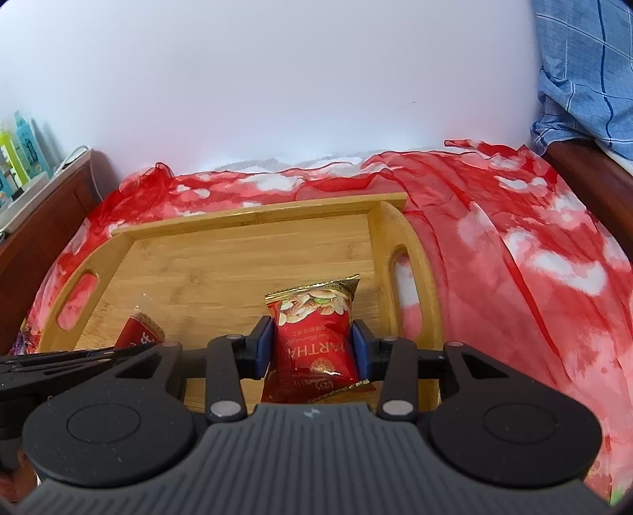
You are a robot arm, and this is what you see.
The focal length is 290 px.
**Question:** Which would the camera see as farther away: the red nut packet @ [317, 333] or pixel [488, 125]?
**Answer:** pixel [488, 125]

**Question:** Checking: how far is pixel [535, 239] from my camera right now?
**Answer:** 245 millimetres

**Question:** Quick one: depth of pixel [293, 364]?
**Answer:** 114 millimetres

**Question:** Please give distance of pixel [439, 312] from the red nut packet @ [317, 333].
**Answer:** 84 millimetres

